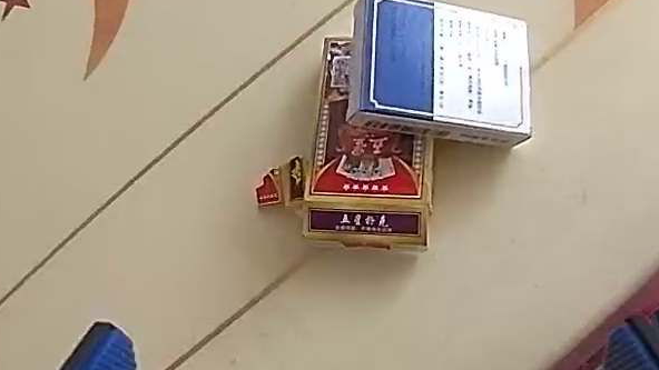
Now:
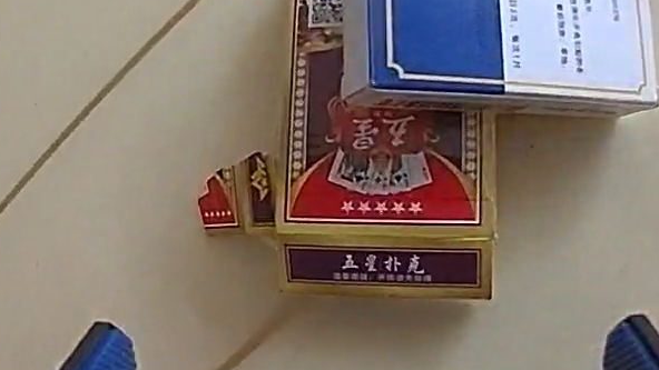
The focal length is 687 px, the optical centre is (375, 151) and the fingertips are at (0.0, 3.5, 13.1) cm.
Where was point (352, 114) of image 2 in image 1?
[352, 135]
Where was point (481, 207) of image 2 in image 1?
[422, 188]
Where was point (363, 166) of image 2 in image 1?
[356, 164]
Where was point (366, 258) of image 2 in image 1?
[355, 216]
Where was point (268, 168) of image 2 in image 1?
[302, 165]
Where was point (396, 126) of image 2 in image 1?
[377, 142]
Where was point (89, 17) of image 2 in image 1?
[191, 76]
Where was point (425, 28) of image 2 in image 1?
[391, 85]
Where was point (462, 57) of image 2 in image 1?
[410, 100]
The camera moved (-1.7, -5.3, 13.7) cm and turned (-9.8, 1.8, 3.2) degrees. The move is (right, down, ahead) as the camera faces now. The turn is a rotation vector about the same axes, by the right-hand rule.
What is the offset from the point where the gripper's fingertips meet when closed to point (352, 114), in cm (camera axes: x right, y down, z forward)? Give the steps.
In image 1: (352, 135)
Lens distortion: small
Without the rotation = (352, 135) rotated by (9.8, -1.8, -3.2) degrees = (325, 18)
Parallax in y = 18 - 114 = -96 px
Pixels from centre = 18 - 151 = -133 px
Depth = (focal length · move down - pixels from centre · move ahead) / parallax = (687 · (-5.3) - (-133) · 13.7) / (-96) = (-3641.1 - (-1822.1)) / (-96) = -1819 / (-96) = 18.9 cm
Right of the camera = (x - centre x) · depth / focal length = (352 - 375) · 18.9 / 687 = -0.6 cm
Down from the camera = (y - centre y) · depth / focal length = (114 - 151) · 18.9 / 687 = -1.0 cm
From the fingertips = (right, down, depth) - fingertips = (-0.6, -1.0, 18.9) - (0.0, 3.5, 13.1) = (-0.6, -4.5, 5.8) cm
Would closing now pinch that exact spot? no
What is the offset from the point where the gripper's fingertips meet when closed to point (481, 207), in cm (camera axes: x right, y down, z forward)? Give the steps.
In image 1: (422, 188)
Lens distortion: small
Without the rotation = (422, 188) rotated by (9.8, -1.8, -3.2) degrees = (399, 68)
Parallax in y = 68 - 207 = -139 px
Pixels from centre = 68 - 151 = -83 px
Depth = (focal length · move down - pixels from centre · move ahead) / parallax = (687 · (-5.3) - (-83) · 13.7) / (-139) = (-3641.1 - (-1137.1)) / (-139) = -2504 / (-139) = 18.0 cm
Right of the camera = (x - centre x) · depth / focal length = (481 - 375) · 18.0 / 687 = 2.8 cm
Down from the camera = (y - centre y) · depth / focal length = (207 - 151) · 18.0 / 687 = 1.5 cm
From the fingertips = (right, down, depth) - fingertips = (2.8, 1.5, 18.0) - (0.0, 3.5, 13.1) = (2.8, -2.0, 4.9) cm
Would closing now pinch that exact spot? no
